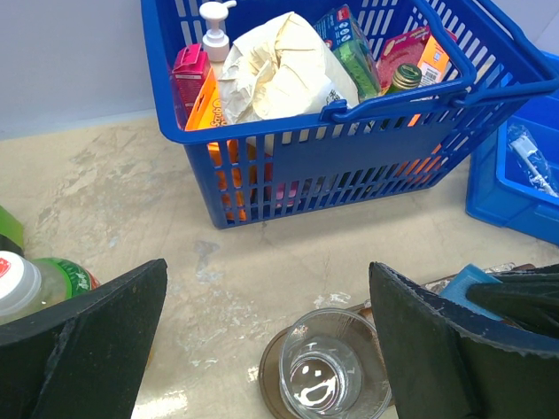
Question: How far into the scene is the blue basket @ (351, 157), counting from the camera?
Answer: 0.363 meters.

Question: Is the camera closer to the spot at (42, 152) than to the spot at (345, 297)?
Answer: No.

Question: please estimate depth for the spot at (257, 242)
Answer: 0.439 meters.

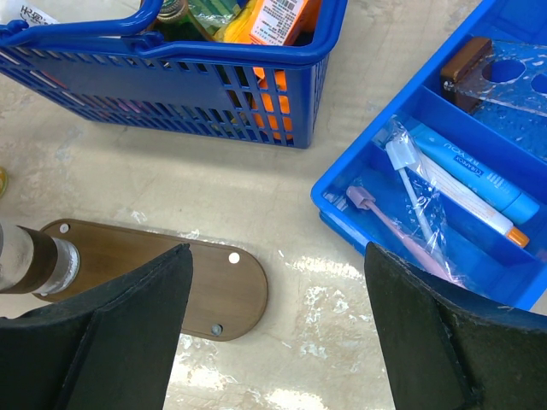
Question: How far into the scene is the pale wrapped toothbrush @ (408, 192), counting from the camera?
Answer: 0.326 meters.

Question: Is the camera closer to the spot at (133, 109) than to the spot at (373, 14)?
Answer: Yes.

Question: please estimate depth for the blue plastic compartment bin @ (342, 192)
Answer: 0.379 meters.

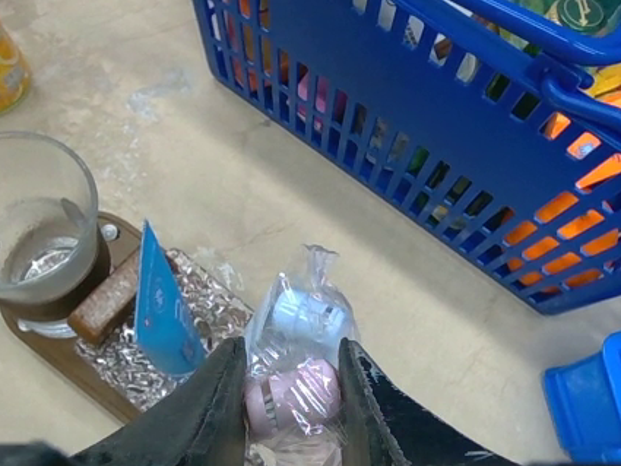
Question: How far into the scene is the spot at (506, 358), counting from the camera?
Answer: 0.402 meters.

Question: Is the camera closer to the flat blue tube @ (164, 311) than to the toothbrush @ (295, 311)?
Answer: No.

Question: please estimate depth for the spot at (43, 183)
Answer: 0.305 meters.

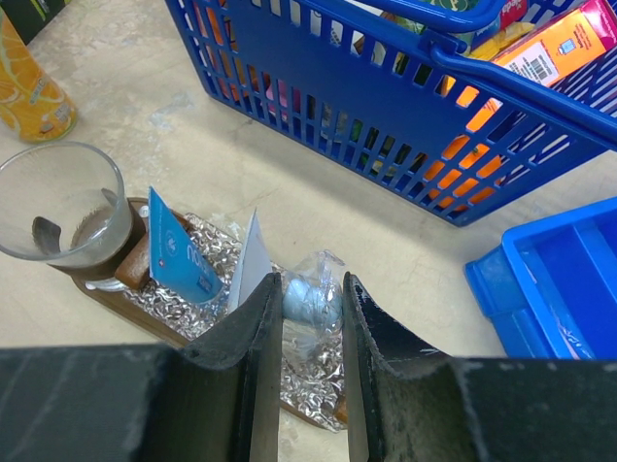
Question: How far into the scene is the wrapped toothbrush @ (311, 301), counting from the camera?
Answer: 0.127 meters.

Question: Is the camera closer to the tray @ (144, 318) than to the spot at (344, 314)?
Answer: No.

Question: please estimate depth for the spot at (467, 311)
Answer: 0.366 meters.

